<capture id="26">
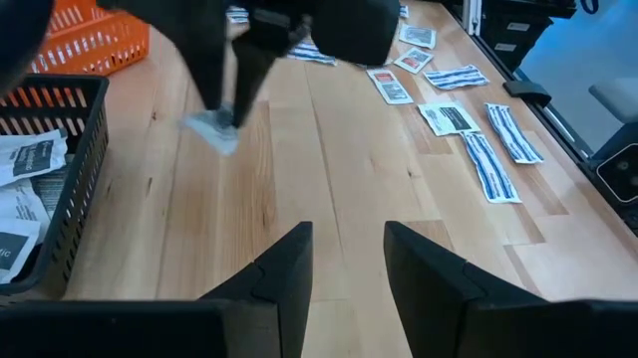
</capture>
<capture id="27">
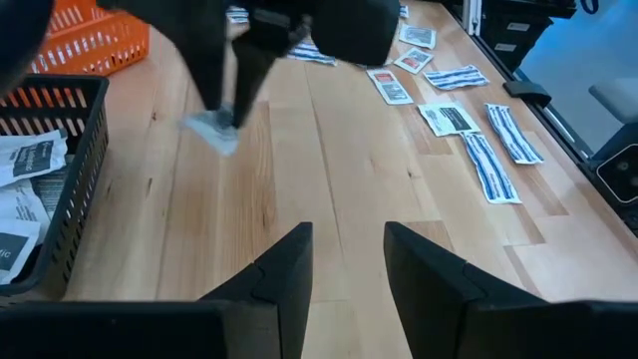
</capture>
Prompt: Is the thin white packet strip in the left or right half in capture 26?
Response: Right.

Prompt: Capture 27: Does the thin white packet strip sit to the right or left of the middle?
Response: Right.

